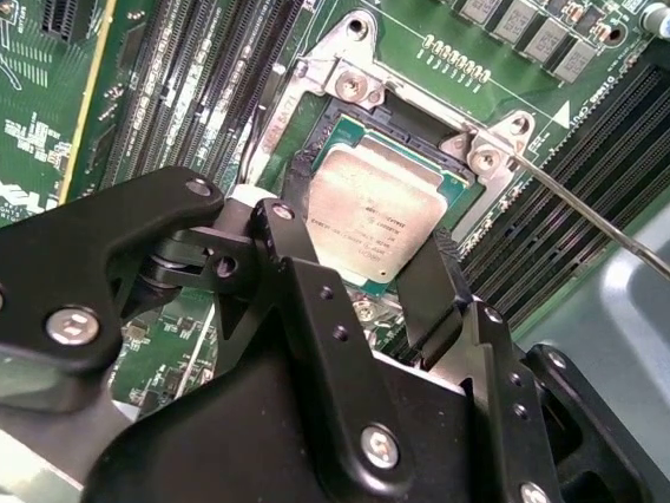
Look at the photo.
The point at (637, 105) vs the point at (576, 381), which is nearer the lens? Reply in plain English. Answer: The point at (576, 381).
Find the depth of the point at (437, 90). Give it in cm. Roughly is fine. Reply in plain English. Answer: It's roughly 13 cm from the lens.
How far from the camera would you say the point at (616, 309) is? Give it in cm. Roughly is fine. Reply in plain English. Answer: Roughly 16 cm.
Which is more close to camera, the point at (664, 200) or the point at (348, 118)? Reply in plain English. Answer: Closer: the point at (348, 118)
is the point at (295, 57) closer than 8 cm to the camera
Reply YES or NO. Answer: NO
